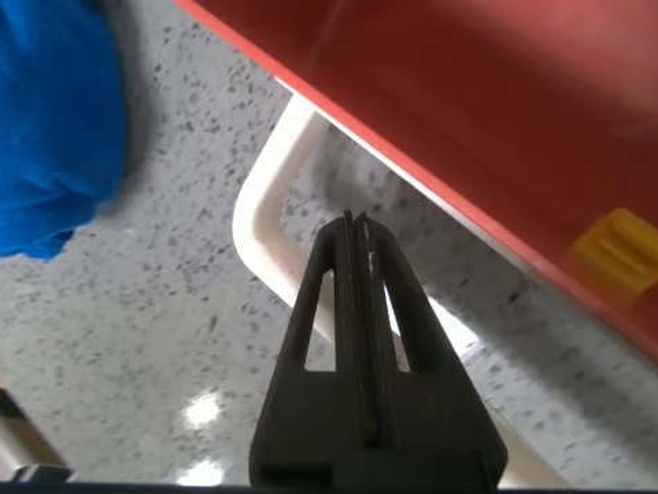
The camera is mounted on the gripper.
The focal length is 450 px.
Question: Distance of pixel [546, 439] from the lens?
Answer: That's 14.1 cm.

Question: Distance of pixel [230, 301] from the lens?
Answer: That's 17.9 cm.

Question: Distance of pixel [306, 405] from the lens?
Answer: That's 7.6 cm.

